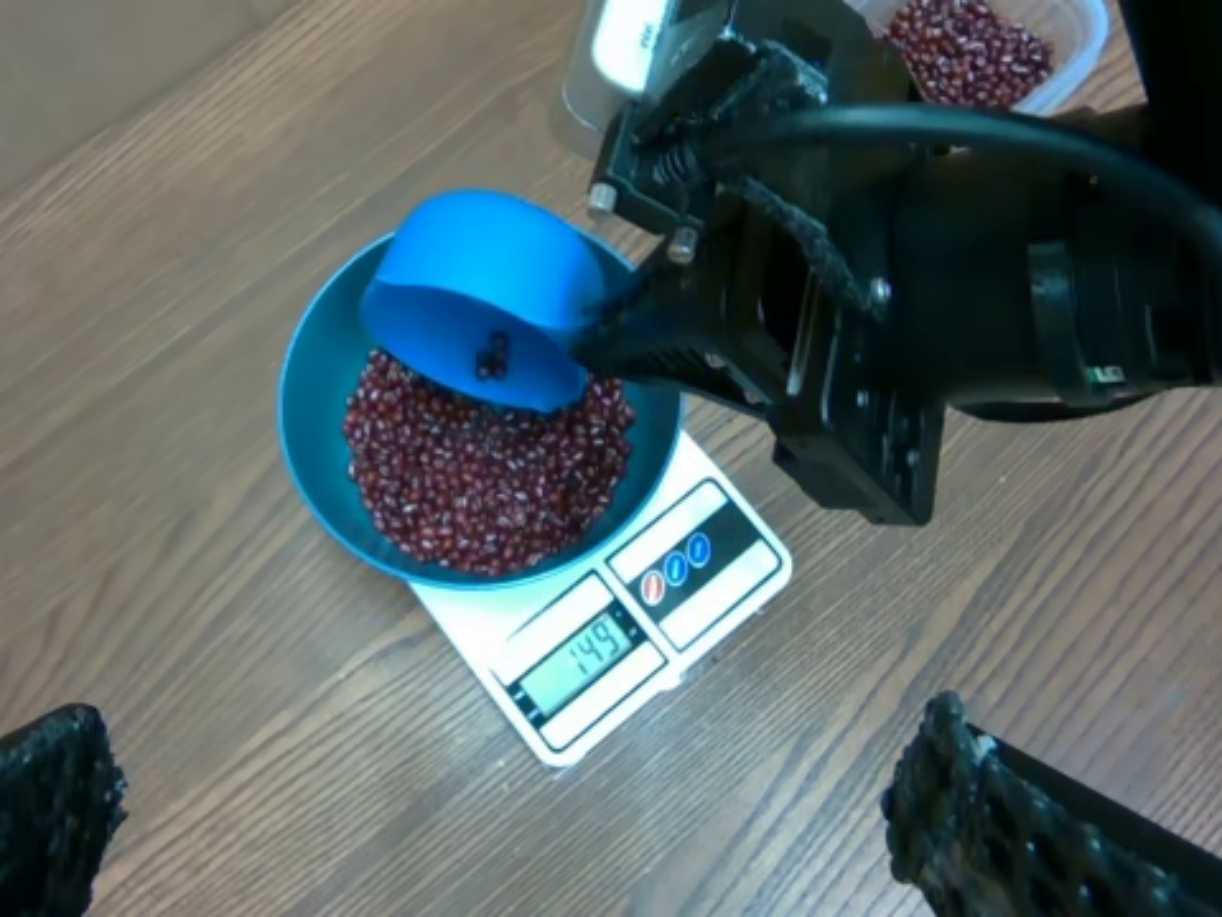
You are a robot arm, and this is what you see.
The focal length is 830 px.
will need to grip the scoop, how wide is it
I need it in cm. 6.9 cm
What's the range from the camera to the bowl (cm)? 36.1 cm
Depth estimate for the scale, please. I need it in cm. 39.1 cm
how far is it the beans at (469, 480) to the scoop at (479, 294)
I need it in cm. 13.4 cm
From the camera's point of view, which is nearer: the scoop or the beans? the scoop
